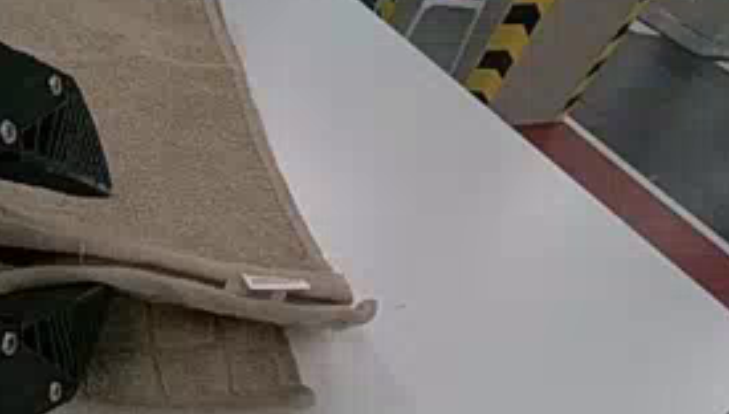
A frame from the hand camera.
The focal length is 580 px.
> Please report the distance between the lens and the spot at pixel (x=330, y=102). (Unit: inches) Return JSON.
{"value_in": 18.1}
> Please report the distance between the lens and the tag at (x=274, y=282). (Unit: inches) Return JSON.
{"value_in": 10.0}
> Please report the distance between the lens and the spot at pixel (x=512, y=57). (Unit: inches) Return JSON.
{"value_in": 92.1}
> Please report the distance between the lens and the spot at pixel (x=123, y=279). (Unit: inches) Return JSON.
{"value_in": 8.1}
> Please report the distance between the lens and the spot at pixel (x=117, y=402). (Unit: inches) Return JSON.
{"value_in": 8.0}
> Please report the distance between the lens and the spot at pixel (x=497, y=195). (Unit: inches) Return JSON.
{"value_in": 17.6}
